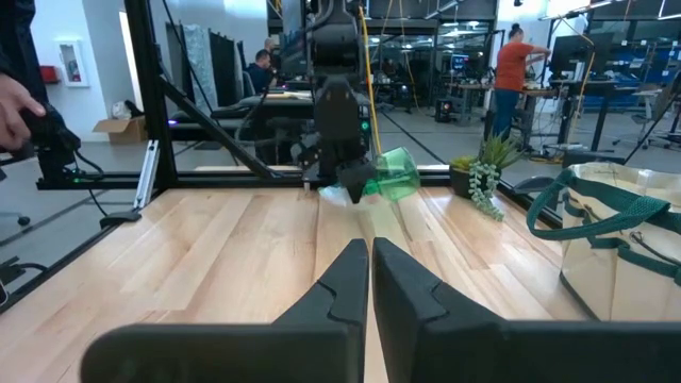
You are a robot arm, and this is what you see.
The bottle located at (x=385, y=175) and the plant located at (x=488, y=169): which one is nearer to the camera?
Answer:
the bottle
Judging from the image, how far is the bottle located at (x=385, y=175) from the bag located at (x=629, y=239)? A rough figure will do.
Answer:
0.34 meters
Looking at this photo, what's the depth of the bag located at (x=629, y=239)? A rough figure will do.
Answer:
0.28 meters
